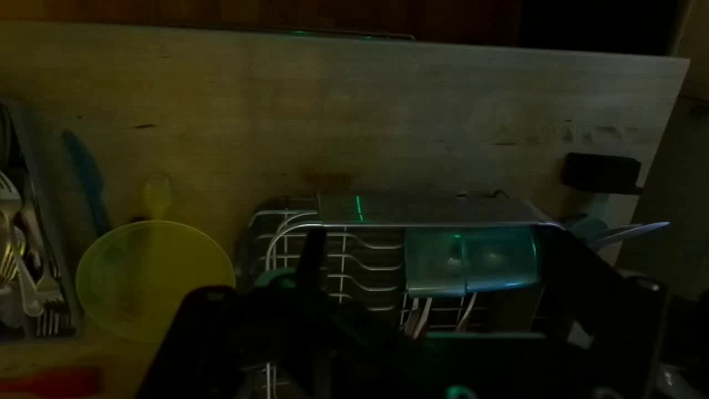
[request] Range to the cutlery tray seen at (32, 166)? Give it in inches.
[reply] 16.6 in
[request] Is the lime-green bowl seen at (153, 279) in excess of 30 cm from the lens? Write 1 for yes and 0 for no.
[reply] 1
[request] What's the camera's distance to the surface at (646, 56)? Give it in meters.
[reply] 0.499 m
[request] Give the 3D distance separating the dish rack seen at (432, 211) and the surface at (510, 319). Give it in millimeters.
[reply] 207 mm
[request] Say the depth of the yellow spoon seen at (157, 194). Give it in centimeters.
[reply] 49.0 cm
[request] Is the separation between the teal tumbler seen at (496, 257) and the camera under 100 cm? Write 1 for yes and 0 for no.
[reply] 1
